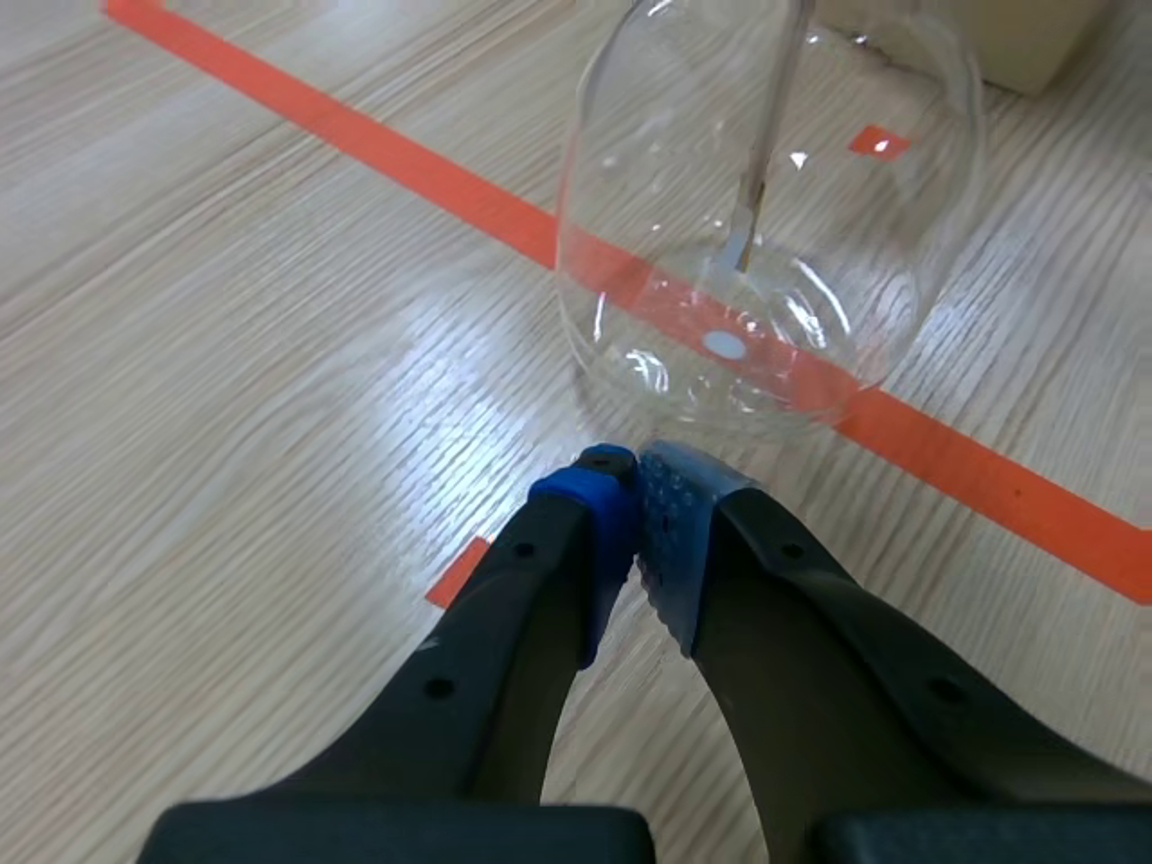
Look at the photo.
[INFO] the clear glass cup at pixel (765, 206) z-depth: 24 cm
